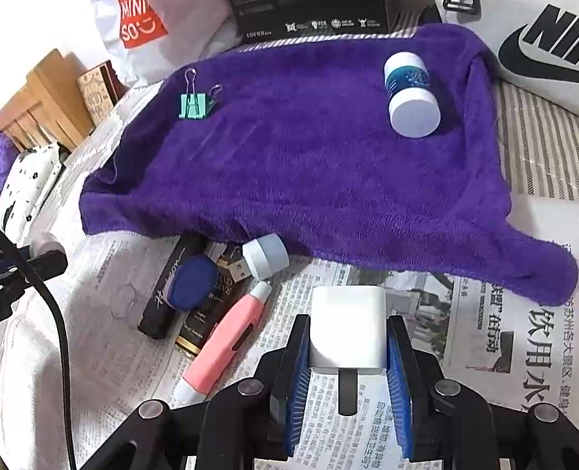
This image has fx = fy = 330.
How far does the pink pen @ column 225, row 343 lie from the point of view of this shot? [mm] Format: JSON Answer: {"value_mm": 174}
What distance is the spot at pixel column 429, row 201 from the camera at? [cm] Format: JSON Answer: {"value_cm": 18.6}
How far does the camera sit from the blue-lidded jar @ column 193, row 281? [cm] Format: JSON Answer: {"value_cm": 18.4}
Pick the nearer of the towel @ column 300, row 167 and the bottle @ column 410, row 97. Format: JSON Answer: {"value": "bottle"}
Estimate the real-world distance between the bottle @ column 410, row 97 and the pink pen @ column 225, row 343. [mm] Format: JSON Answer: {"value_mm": 190}
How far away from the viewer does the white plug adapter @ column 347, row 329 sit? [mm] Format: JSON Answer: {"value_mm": 102}
